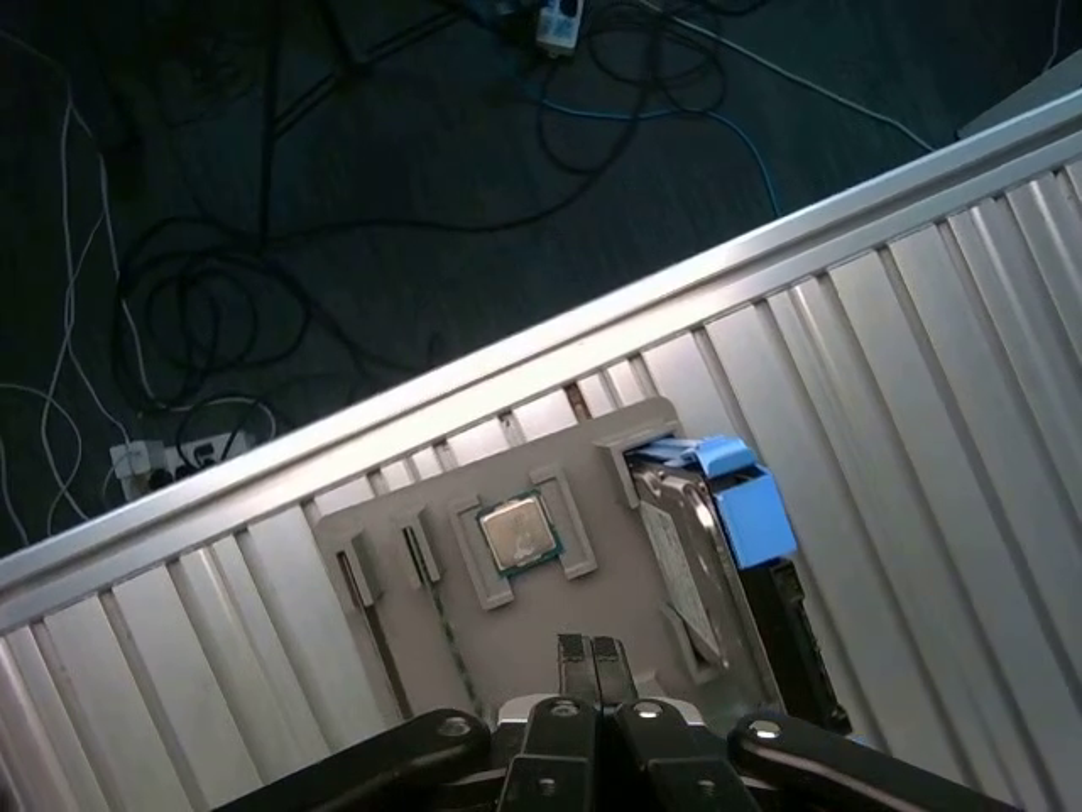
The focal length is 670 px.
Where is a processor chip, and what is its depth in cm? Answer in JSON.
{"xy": [516, 528], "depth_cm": 35.2}
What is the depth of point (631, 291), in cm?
37.8
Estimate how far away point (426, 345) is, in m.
1.190
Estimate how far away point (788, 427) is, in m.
0.380
